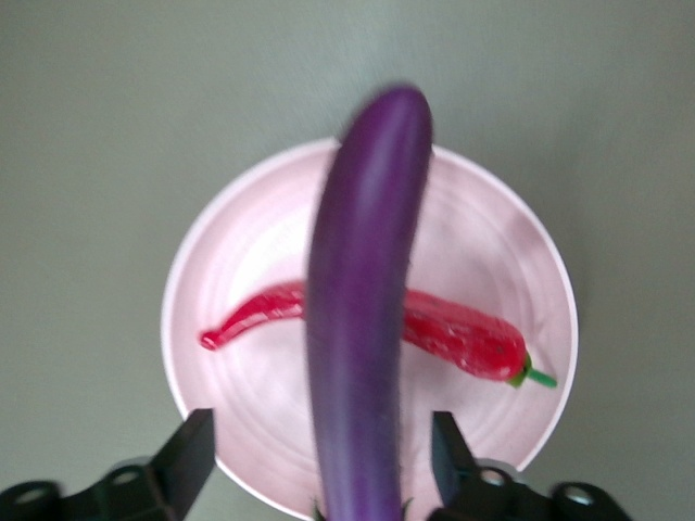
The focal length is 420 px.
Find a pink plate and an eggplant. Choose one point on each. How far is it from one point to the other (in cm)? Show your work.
Pink plate: pixel (485, 255), depth ≈ 20.6 cm
Eggplant: pixel (365, 225), depth ≈ 14.6 cm
Difference in the image plane ≈ 6.2 cm
Depth difference = 20.6 - 14.6 = 6.0 cm
Total distance = √(difference in the image plane² + depth difference²) = √(6.2² + 6.0²) = 8.6 cm
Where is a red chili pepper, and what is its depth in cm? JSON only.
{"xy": [479, 342], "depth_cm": 18.7}
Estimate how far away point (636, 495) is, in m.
0.234
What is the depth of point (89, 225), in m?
0.223
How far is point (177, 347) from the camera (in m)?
0.206
